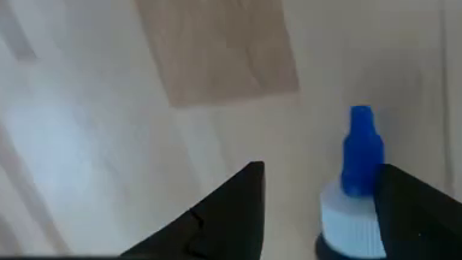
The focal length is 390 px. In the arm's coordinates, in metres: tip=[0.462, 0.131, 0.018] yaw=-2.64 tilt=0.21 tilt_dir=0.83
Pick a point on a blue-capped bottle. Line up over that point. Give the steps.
Blue-capped bottle: at (356, 211)
Going straight down, the gripper lands at: (332, 135)
Offset right in the picture ~ 0.010 m
Offset up in the picture ~ -0.008 m
Picture right, in the arm's axes = (cos(yaw), sin(yaw)) = (cos(-2.64), sin(-2.64)) = (-0.877, -0.481)
Picture up, in the arm's axes = (-sin(yaw), cos(yaw)) = (0.481, -0.877)
Move = offset right * picture right + offset up * picture up = 0.010 * (-0.877, -0.481) + (-0.008) * (0.481, -0.877) = (-0.013, 0.002) m
Goal = tip + move = (0.462, 0.131) + (-0.013, 0.002) = (0.449, 0.133) m
Distance to move = sqrt((-0.013)**2 + 0.002**2) = 0.013 m
Lined up before the move (within 0.02 m)? 0.013 < 0.02, so yes
